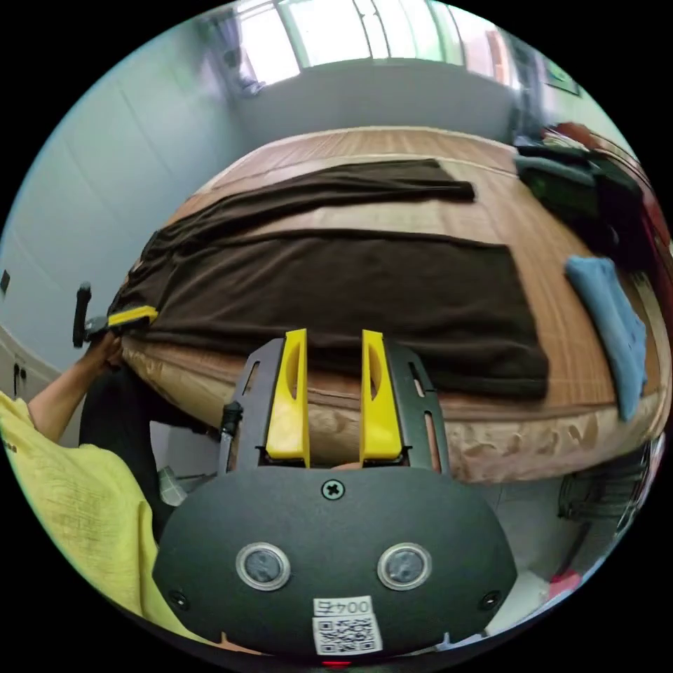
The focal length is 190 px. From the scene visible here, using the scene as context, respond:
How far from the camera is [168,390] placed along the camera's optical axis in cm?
30.8

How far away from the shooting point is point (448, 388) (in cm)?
19.4

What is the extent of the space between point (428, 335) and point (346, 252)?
19.3 cm

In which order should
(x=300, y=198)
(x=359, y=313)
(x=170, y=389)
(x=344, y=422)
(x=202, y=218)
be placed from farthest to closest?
1. (x=202, y=218)
2. (x=300, y=198)
3. (x=170, y=389)
4. (x=359, y=313)
5. (x=344, y=422)

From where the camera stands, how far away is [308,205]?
1.331ft

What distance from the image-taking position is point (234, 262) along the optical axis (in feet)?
1.201

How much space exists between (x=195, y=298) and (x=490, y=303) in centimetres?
52.7

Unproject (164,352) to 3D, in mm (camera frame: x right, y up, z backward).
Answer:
(-350, -27, -316)

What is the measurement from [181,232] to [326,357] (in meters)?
0.754

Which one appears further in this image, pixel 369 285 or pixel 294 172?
pixel 294 172

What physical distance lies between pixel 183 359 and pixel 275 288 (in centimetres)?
21.3

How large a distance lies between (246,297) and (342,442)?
0.267 m

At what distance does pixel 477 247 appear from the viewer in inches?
10.68

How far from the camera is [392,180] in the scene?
0.405m

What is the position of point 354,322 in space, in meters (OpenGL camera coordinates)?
(0.027, 0.021, -0.253)

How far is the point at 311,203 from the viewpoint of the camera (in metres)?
0.404

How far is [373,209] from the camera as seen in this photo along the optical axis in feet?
1.203

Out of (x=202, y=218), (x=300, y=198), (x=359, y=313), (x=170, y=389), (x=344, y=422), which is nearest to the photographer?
(x=344, y=422)

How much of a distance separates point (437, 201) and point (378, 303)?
0.338m

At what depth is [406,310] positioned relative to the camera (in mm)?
247

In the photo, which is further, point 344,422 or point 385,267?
point 385,267

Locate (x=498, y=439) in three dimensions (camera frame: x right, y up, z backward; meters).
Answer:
(0.195, -0.118, -0.164)
